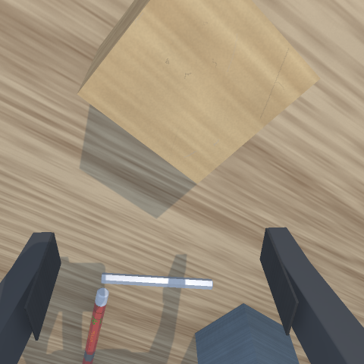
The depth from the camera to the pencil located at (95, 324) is 283 mm.
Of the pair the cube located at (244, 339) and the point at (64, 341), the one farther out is the point at (64, 341).
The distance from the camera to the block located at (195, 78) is 117 mm.
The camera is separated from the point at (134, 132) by 127 mm.
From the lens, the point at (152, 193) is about 217 mm away.
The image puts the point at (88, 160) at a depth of 200 mm.
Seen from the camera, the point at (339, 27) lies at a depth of 167 mm.
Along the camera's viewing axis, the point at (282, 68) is 117 mm out.
